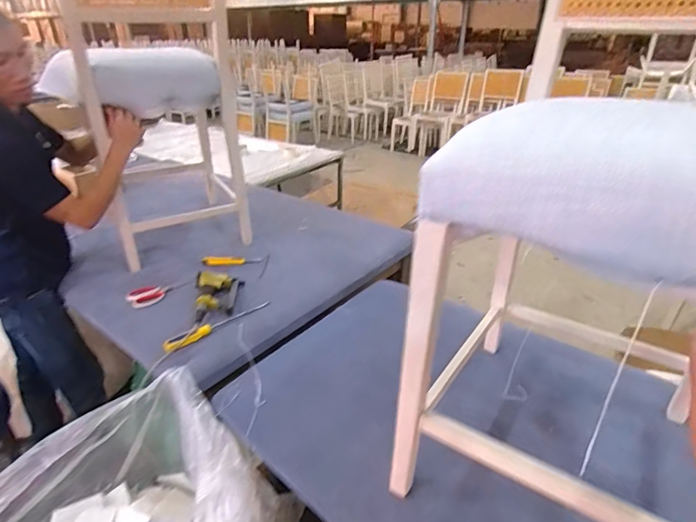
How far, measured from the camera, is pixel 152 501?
3.582ft

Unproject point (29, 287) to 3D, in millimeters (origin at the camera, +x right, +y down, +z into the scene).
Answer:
(-1003, 83, 1330)

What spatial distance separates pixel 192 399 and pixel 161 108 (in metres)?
0.928

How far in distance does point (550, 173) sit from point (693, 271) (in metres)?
0.158

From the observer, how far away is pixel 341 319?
1288 mm

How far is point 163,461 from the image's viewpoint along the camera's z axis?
1.265 meters

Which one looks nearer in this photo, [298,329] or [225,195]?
[298,329]

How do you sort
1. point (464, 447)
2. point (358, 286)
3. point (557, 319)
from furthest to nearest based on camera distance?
1. point (358, 286)
2. point (557, 319)
3. point (464, 447)

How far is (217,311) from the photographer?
1208 millimetres

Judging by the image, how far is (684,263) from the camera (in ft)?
1.364

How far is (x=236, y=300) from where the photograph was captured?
4.173ft

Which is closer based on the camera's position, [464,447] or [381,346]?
[464,447]

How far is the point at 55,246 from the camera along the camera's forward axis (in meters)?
1.497

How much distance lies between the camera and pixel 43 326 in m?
1.380

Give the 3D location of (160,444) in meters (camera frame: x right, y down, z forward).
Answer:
(-0.512, 0.502, 1.165)

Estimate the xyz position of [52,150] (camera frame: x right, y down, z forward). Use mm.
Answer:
(-1008, -376, 1444)

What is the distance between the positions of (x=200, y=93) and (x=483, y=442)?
1400mm

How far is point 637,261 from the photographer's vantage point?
44.2 centimetres

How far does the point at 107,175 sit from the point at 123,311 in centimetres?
42.0

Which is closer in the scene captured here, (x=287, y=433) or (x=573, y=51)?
(x=573, y=51)

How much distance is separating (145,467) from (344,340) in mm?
695

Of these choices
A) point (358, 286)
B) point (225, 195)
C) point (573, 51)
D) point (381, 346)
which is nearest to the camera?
point (573, 51)

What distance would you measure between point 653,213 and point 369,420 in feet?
2.273
